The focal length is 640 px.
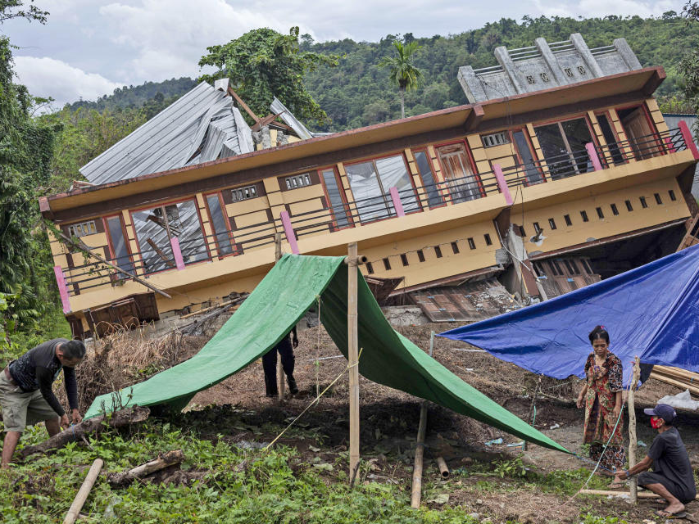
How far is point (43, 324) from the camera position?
682 inches

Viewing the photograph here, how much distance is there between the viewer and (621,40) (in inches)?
780

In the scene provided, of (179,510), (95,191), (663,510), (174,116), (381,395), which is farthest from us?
(174,116)

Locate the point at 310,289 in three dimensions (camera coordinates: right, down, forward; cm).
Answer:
(-38, 27, 634)

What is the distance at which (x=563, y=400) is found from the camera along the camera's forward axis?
943cm

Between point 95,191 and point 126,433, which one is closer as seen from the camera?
point 126,433

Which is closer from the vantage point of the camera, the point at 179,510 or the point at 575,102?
the point at 179,510

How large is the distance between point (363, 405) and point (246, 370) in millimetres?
3124

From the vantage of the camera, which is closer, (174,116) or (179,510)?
(179,510)

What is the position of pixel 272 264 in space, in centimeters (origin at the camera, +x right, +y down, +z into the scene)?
(-196, 5, 1652)

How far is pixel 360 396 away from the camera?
8733mm

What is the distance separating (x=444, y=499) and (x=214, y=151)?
15049mm

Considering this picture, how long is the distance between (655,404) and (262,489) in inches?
251

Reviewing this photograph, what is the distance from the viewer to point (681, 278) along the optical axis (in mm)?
7828

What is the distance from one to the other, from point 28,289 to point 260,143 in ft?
25.7

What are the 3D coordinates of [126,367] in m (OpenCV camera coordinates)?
(-3.50, 1.65, 10.22)

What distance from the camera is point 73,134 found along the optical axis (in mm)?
32064

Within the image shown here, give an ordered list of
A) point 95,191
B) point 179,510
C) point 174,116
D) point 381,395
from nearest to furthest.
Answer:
1. point 179,510
2. point 381,395
3. point 95,191
4. point 174,116

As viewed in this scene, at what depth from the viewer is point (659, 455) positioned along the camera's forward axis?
5.62 meters

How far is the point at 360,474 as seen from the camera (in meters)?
5.91

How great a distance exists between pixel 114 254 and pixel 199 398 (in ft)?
30.1

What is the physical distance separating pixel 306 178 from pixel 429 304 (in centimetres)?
495

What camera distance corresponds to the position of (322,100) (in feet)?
139
